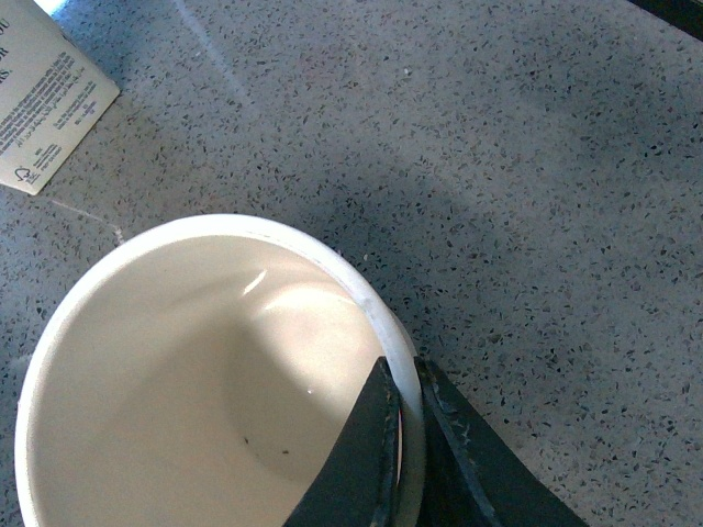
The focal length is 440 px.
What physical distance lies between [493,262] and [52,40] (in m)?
0.22

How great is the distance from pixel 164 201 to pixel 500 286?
165 mm

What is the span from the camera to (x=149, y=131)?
0.754 ft

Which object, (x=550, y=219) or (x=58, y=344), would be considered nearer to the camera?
(x=58, y=344)

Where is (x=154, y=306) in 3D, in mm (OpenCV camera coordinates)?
(-54, 10, 119)

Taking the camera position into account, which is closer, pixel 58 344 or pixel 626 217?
pixel 58 344

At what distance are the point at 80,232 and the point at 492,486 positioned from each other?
23.2cm

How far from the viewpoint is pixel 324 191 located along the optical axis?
20.5 centimetres

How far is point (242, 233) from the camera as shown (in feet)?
0.30

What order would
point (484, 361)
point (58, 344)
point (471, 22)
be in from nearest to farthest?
point (58, 344), point (484, 361), point (471, 22)

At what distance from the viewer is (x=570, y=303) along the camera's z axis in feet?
0.58

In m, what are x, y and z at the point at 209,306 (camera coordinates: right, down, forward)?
(-0.046, 0.012, 0.141)

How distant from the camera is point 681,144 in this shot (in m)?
0.18

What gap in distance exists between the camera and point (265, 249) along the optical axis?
104 millimetres

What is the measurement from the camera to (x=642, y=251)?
17.6 centimetres

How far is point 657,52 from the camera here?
0.20 meters

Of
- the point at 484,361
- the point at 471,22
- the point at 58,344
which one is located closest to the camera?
the point at 58,344

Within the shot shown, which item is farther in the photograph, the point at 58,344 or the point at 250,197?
the point at 250,197

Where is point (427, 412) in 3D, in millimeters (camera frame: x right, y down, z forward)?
(14, 27, 81)

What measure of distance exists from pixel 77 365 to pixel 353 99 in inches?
6.59

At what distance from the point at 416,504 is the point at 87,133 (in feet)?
0.81

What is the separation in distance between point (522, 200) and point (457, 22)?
101 millimetres

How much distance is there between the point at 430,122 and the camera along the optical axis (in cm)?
20.5
